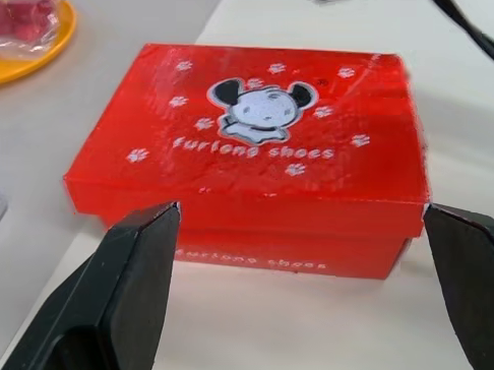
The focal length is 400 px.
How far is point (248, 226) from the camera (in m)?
0.23
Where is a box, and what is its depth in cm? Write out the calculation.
Position in the image: (251, 156)
Edge pixels: (84, 143), (426, 170)
Span in the image = √((426 - 84)² + (170 - 143)²) = 343 px
Real span ≈ 20.0 cm
Distance from the camera = focal length × real span / span in the image = 400 × 20.0 / 343 = 23.3 cm
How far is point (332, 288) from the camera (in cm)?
25.1
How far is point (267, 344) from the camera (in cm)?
23.1
